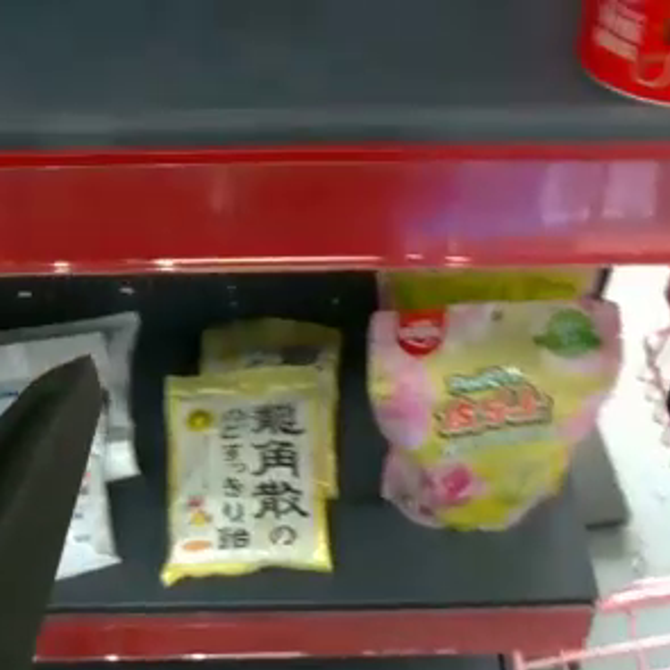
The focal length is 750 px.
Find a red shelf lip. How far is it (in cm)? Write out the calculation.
Pixel: (616, 203)
Endpoints: (272, 149), (274, 269)
Span in pixels = √((274 − 272)² + (269 − 149)²) = 120 px
Real span ≈ 3.8 cm
Depth = focal length × real span / span in pixels = 750 × 3.8 / 120 = 23.8 cm
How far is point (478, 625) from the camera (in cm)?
57.9
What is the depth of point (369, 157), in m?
0.234
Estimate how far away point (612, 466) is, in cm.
120.9
